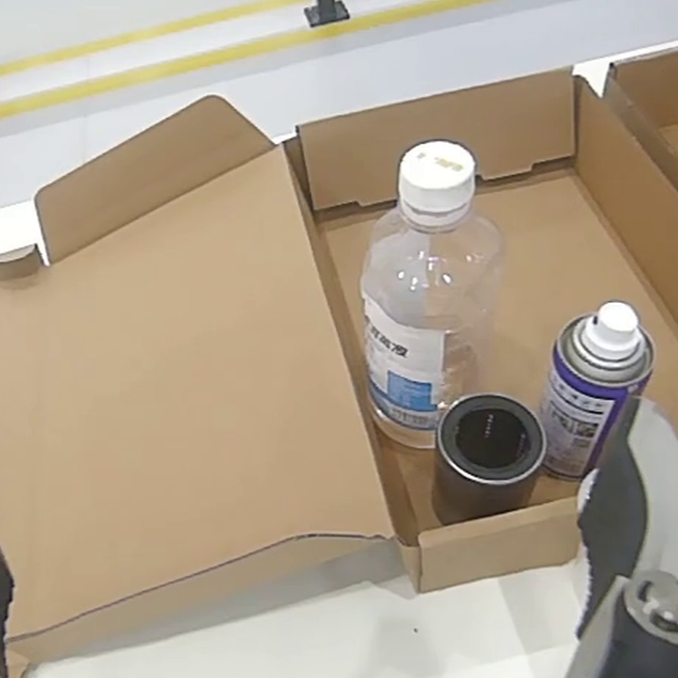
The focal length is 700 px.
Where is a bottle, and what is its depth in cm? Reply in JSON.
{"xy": [434, 256], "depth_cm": 29.8}
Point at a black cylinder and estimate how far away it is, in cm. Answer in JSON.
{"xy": [492, 432], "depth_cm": 34.1}
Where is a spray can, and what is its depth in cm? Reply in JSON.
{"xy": [603, 352], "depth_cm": 30.9}
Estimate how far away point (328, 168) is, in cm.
50.9
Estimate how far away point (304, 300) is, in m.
0.409
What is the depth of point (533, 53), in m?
2.004
